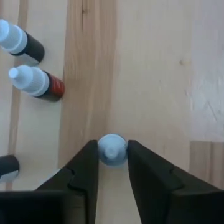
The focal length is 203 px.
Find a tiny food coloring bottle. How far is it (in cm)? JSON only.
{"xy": [112, 150], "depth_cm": 10.7}
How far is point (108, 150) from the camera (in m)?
0.107
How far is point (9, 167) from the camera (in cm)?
14.7
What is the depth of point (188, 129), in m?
0.129
